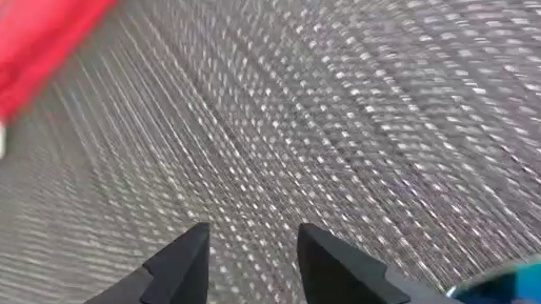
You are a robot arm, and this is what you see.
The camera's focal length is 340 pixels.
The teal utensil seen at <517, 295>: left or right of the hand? Right.
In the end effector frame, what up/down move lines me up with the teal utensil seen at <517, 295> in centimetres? 2.4 cm down.
